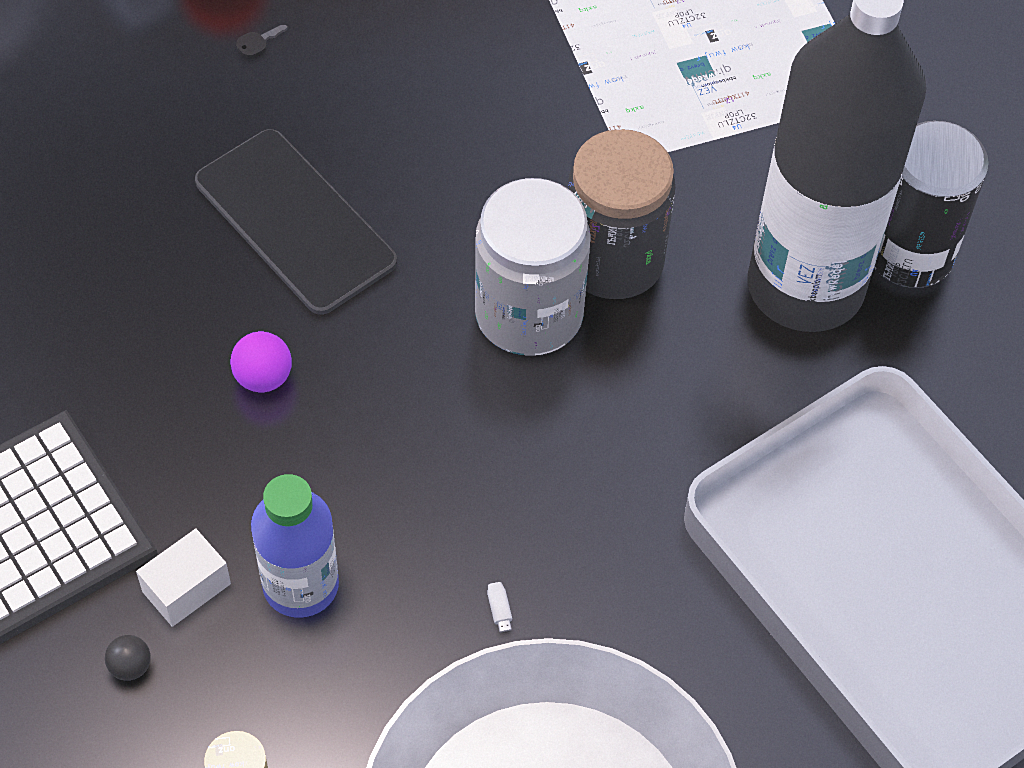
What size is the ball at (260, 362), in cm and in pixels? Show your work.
Real size ~ 4.2 cm
Opposite edges: (231, 362), (291, 362)
Apparent size = 291 - 231 = 60 px
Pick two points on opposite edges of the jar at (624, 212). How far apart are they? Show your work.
Real size ~ 6.1 cm
Opposite edges: (587, 219), (672, 204)
Apparent size = sqrt((672 - 587)**2 + (219 - 204)**2) = 86 px
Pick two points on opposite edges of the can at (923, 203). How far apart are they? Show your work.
Real size ~ 5.6 cm
Opposite edges: (896, 195), (970, 217)
Apparent size = sqrt((970 - 896)**2 + (217 - 195)**2) = 77 px
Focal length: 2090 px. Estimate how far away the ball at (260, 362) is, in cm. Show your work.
Distance from the camera = focal length * real size / apparent size = 2090 * 4.2 / 60 = 146.3 cm
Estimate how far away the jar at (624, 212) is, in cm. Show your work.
Distance from the camera = focal length * real size / apparent size = 2090 * 6.1 / 86 = 148.2 cm
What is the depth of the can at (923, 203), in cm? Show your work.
Distance from the camera = focal length * real size / apparent size = 2090 * 5.6 / 77 = 152.0 cm
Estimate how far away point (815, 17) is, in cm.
167.9
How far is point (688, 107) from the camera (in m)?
1.63
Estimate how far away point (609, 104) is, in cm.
162.8
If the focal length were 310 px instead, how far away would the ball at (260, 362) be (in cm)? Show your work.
Distance from the camera = focal length * real size / apparent size = 310 * 4.2 / 60 = 21.7 cm
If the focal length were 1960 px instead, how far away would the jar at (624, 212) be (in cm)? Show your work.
Distance from the camera = focal length * real size / apparent size = 1960 * 6.1 / 86 = 139.0 cm
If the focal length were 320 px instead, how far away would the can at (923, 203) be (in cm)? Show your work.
Distance from the camera = focal length * real size / apparent size = 320 * 5.6 / 77 = 23.3 cm
